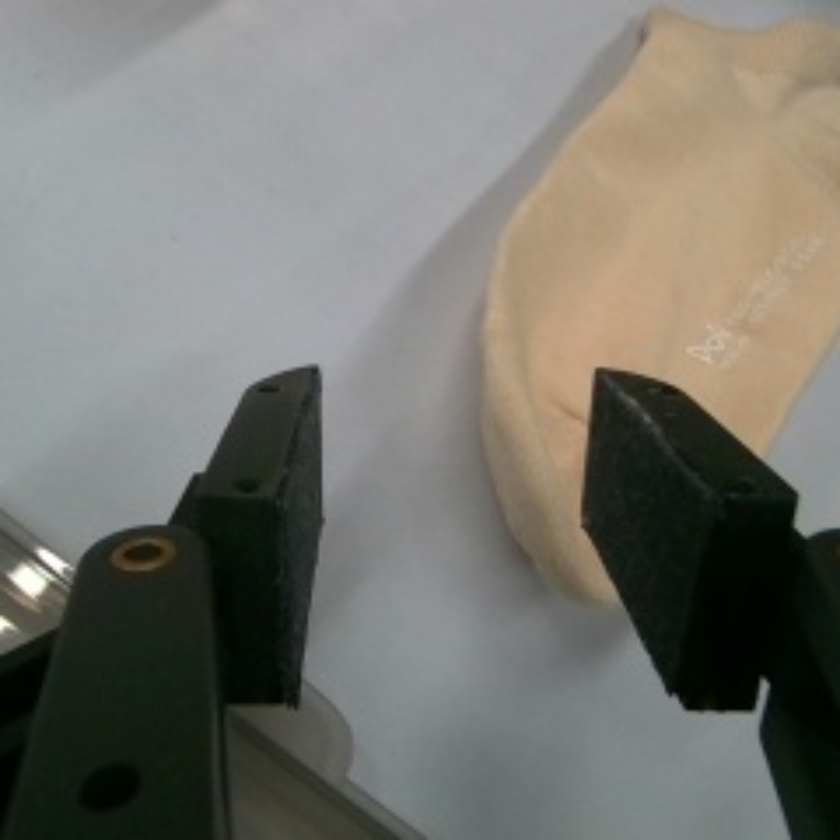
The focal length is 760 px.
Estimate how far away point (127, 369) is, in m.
0.138
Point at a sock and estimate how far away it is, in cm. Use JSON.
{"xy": [722, 201], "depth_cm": 18.7}
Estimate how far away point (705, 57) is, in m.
0.202
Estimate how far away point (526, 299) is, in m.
0.159
